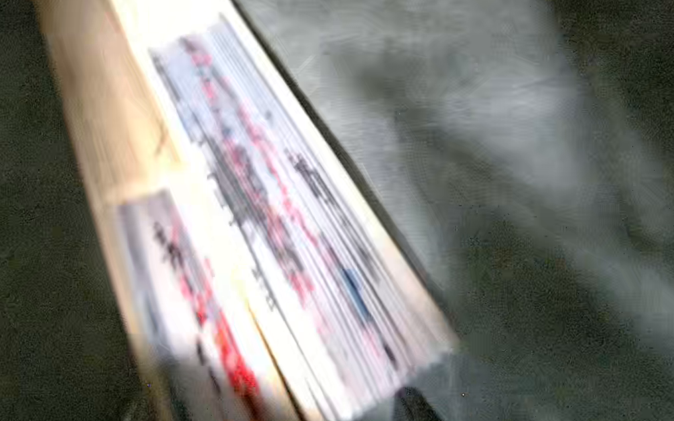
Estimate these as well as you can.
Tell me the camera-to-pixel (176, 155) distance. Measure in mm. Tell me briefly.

Looks like 112 mm.

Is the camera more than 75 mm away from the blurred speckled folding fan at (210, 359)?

Yes.

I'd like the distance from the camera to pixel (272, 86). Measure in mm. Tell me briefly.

Somewhere near 118 mm.

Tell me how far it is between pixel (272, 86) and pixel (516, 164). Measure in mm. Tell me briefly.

69 mm or so.

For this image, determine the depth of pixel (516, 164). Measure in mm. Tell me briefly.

133 mm, roughly.

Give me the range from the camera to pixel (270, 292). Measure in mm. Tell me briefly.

104 mm.

